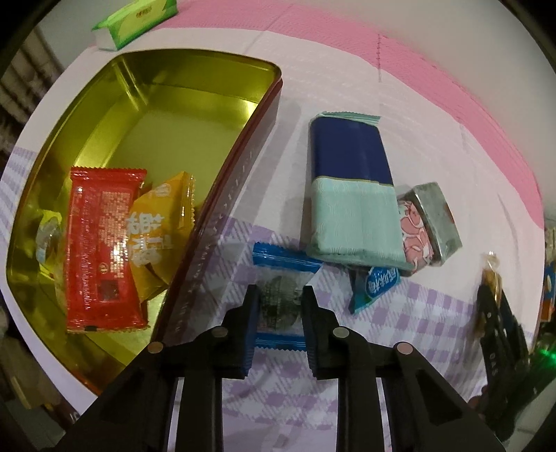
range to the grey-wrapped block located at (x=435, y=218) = 12.8 cm.
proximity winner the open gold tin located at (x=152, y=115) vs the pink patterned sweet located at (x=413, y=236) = The pink patterned sweet.
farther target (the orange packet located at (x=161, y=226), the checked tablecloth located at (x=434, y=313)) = The checked tablecloth.
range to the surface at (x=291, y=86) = 16.5 cm.
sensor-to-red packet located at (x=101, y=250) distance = 9.9 cm.
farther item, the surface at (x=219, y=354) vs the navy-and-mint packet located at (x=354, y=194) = The navy-and-mint packet located at (x=354, y=194).
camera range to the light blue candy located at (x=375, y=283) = 11.8 cm.
